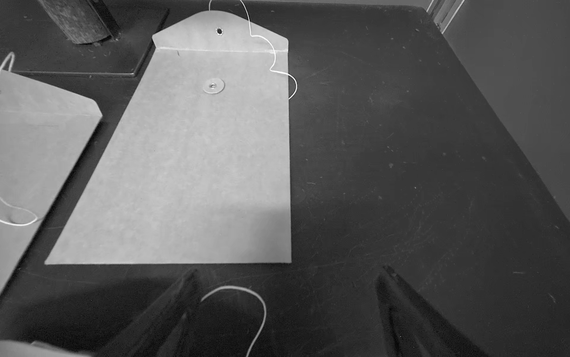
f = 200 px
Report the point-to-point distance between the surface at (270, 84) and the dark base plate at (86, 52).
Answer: roughly 23.4 centimeters
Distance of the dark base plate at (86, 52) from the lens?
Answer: roughly 24.8 centimeters
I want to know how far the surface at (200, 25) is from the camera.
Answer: roughly 23.9 centimeters
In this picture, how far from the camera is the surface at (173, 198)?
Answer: roughly 16.6 centimeters
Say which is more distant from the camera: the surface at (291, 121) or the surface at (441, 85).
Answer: the surface at (441, 85)
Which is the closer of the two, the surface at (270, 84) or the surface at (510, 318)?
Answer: the surface at (510, 318)
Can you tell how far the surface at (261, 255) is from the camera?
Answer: roughly 14.9 centimeters
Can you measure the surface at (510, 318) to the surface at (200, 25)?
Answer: roughly 37.6 centimeters
